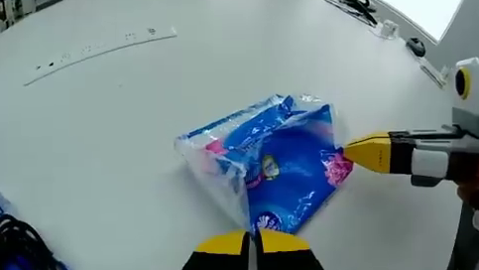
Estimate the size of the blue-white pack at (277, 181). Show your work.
True size ≈ 10.1 cm
Endpoints: (246, 108), (298, 229)
Apparent size = √((298 - 246)² + (229 - 108)²) = 132 px
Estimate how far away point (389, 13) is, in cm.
145.3
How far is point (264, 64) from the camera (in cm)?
31.2
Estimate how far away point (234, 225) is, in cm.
15.7
